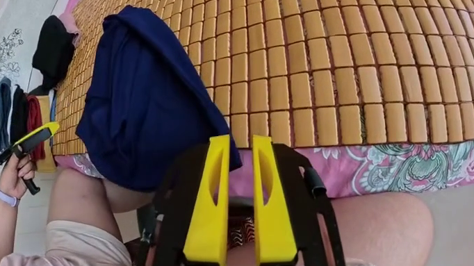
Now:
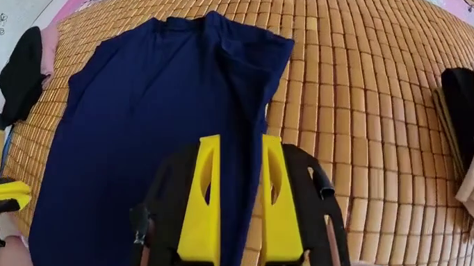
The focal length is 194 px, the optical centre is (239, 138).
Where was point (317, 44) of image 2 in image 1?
out of view
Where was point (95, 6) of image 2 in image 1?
out of view
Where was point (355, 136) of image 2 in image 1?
out of view
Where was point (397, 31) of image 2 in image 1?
out of view
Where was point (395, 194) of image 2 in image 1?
out of view
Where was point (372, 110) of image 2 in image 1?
out of view
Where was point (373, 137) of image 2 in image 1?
out of view
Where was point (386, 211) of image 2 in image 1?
out of view
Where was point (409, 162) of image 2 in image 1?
out of view
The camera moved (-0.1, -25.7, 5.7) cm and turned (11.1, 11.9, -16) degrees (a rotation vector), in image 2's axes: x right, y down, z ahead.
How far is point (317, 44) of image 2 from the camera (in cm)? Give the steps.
Match in image 1: out of view, so can't triangulate
Depth by eye ≈ 28.7 cm
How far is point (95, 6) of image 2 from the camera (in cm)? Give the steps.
Match in image 1: out of view, so can't triangulate
Depth by eye ≈ 54.8 cm
